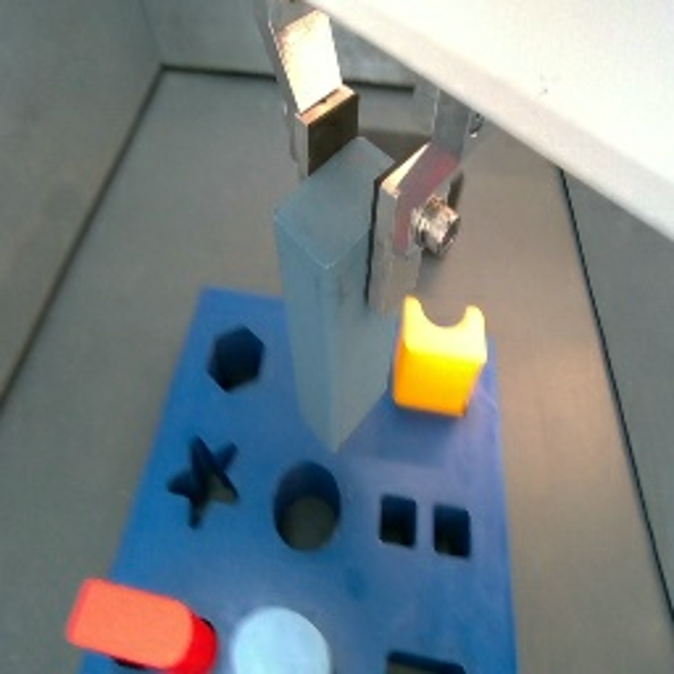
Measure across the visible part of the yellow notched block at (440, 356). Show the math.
True size ≈ 5.3 cm
Opposite edges: (433, 412), (445, 326)
Size in the image = √((445 − 433)² + (412 − 326)²) = 87 px
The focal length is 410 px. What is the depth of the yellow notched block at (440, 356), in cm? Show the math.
Distance from the camera = focal length × true size / size in the image = 410 × 5.3 / 87 = 25.0 cm
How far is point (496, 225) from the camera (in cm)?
43.7
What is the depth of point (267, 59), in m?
0.54
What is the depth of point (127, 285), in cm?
39.3
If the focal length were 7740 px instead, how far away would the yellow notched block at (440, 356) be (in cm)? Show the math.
Distance from the camera = focal length × true size / size in the image = 7740 × 5.3 / 87 = 471.5 cm
